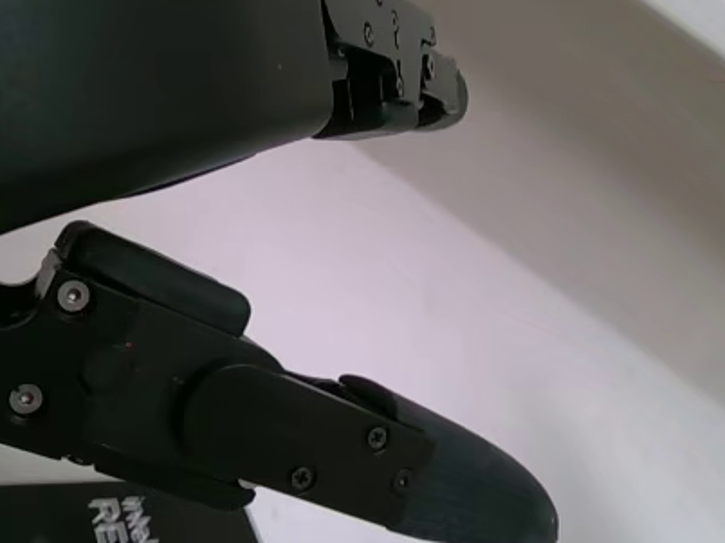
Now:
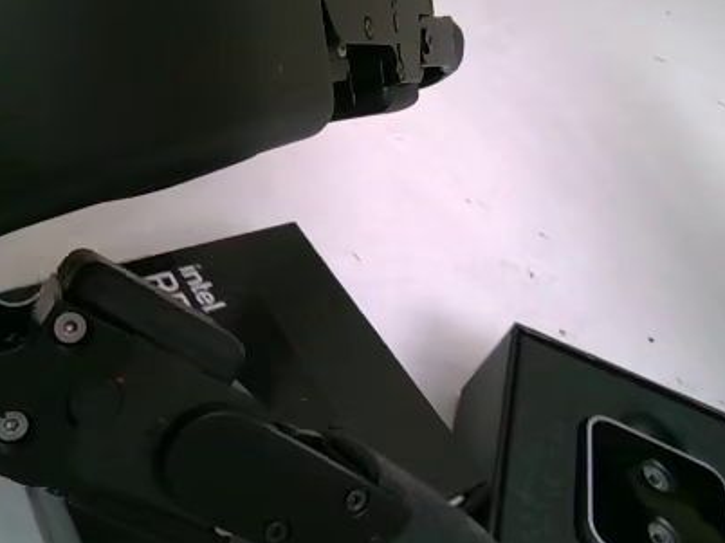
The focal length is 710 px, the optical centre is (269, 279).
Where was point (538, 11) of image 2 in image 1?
[461, 322]
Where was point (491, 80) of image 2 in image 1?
[415, 374]
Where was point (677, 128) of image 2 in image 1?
[564, 452]
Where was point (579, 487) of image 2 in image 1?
out of view
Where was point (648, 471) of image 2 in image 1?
out of view
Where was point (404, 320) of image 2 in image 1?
out of view
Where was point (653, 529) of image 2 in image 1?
out of view
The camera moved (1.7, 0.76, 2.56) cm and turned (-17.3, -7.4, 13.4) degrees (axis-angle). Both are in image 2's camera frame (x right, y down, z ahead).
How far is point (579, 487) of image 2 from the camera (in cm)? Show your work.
Same point in image 1: out of view, so can't triangulate
Depth ≈ 15.8 cm
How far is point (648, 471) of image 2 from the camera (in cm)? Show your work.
Same point in image 1: out of view, so can't triangulate
Depth ≈ 16.4 cm
